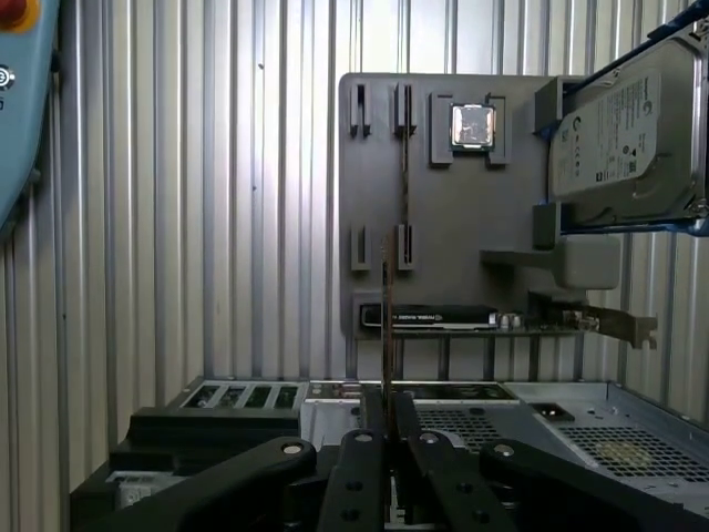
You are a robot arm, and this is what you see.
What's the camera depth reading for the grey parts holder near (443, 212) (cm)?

Roughly 35.6 centimeters

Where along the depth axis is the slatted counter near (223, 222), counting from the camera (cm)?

Roughly 35.4 centimeters

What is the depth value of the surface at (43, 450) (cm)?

Roughly 35.8 centimeters

